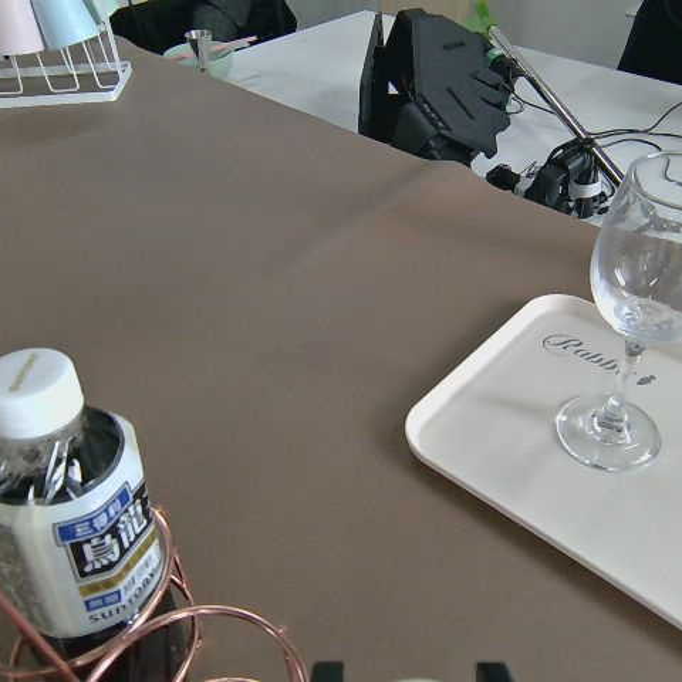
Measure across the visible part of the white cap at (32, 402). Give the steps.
Real size ≈ 3.1 cm
Edge pixels: (15, 351), (43, 433)
Size in the image = √((43 - 15)² + (433 - 351)²) = 87 px
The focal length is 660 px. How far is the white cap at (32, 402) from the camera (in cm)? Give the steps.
Distance = focal length · real size / size in the image = 660 · 3.1 / 87 = 23.5 cm
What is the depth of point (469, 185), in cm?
73.9
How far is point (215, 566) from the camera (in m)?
0.399
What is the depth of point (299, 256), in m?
0.647
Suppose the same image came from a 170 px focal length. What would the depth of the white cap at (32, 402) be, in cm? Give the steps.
Distance = focal length · real size / size in the image = 170 · 3.1 / 87 = 6.1 cm
